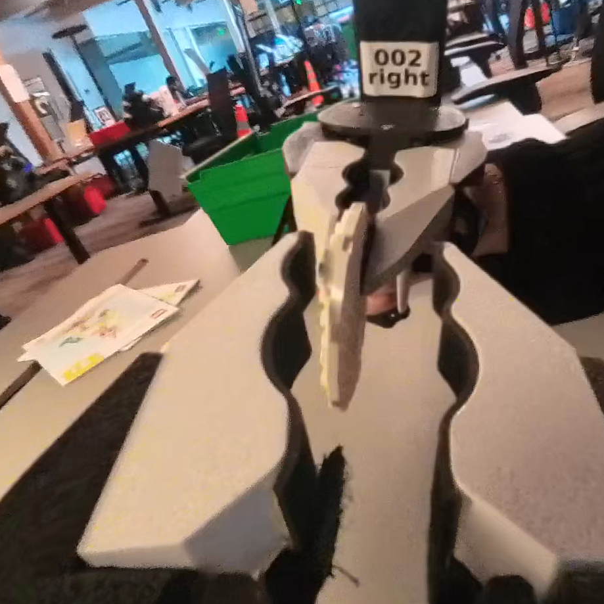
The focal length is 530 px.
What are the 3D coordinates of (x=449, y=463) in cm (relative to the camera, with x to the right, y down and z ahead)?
(2.1, 2.3, 7.2)

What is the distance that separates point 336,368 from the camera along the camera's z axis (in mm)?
145

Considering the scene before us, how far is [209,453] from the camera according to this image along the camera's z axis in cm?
7.8

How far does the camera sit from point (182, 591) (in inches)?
2.56

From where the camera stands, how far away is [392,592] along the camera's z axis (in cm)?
20.7

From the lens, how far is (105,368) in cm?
51.4

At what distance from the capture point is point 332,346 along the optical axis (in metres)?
0.146

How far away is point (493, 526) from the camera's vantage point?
6.4 cm

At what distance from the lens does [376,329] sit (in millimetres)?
383

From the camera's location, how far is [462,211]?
0.774 feet

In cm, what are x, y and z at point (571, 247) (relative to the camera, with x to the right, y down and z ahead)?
(17.8, -3.5, 32.5)

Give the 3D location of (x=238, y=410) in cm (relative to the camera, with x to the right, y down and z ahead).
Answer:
(-0.9, 1.7, 8.4)
